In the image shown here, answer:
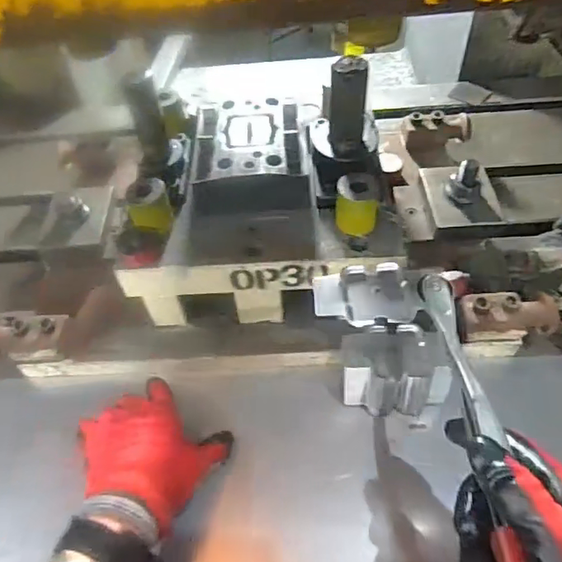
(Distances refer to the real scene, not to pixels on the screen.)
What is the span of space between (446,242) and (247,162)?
0.28 metres

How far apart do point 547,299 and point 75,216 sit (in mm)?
547

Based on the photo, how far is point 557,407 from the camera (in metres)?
0.67

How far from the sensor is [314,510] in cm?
52.1

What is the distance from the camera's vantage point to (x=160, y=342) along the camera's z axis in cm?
57.9

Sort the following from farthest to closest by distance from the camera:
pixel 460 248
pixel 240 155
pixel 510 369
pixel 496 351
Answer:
pixel 510 369 → pixel 460 248 → pixel 496 351 → pixel 240 155

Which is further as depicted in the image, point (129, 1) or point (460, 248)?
point (460, 248)

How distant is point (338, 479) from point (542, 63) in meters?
0.71

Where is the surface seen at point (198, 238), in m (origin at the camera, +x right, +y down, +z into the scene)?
(-0.085, -0.045, 0.523)

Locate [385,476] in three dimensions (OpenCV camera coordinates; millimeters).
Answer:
(100, 184, 525)

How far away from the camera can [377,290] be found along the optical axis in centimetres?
44.4

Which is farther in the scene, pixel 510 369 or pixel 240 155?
pixel 510 369

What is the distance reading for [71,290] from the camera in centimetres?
64.1

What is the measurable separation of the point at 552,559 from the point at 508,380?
18.59 inches

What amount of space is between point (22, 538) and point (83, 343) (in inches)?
8.87

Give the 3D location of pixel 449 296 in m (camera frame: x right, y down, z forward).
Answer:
(0.129, 0.010, 0.406)

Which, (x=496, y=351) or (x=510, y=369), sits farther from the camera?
(x=510, y=369)

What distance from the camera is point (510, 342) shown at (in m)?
0.56

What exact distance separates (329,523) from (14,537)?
1.147 ft

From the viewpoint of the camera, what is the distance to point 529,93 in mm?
833

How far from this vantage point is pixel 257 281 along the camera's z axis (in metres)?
0.52

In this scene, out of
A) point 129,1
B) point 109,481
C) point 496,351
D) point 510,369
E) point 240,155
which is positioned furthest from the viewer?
point 510,369

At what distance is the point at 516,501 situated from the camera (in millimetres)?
296
